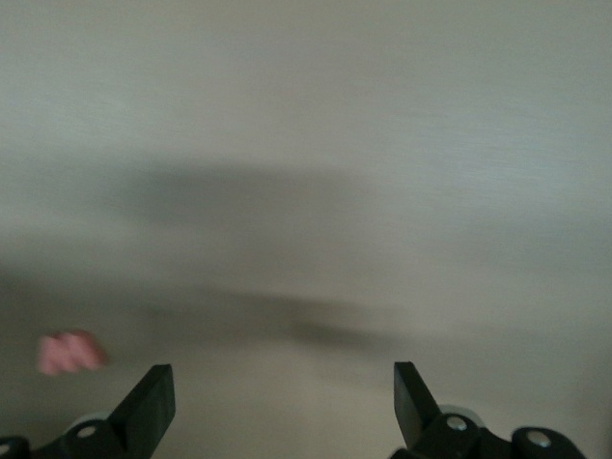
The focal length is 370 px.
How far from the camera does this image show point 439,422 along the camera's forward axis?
0.10 meters

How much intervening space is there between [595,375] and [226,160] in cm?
24.9

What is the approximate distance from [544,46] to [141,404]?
0.25m

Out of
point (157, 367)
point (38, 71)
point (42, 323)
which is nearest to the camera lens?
point (157, 367)

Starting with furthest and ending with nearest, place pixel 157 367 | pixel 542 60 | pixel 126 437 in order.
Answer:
pixel 542 60, pixel 157 367, pixel 126 437

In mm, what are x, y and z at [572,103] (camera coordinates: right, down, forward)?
(143, -67, 198)

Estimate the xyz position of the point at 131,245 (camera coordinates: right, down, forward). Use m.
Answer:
(-0.106, 0.010, 0.227)

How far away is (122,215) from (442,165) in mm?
190

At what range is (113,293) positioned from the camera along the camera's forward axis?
23.2 cm

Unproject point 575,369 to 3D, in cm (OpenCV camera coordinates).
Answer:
(15.8, 8.2, 21.6)

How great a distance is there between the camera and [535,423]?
0.22 meters

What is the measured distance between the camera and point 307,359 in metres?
0.23

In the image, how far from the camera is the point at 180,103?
21.4 centimetres

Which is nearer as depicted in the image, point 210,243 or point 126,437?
point 126,437

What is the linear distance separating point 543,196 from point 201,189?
0.19m

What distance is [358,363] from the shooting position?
22.6cm

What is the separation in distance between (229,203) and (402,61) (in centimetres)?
12.4

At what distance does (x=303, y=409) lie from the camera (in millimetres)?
232

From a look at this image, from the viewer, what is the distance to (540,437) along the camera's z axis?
0.305ft

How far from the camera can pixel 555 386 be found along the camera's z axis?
0.22m

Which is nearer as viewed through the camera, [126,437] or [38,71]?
[126,437]

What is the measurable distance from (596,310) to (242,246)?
0.21 m

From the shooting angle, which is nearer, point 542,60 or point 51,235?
point 542,60
